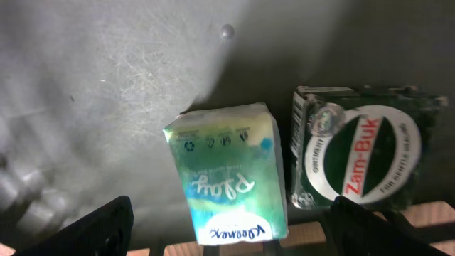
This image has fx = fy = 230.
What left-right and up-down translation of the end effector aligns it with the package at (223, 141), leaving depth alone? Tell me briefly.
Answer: About 0.2 centimeters to the left and 2.1 centimeters up.
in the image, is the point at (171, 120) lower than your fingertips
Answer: No.
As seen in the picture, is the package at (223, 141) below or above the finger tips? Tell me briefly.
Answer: The package at (223, 141) appears above the finger tips in the picture.
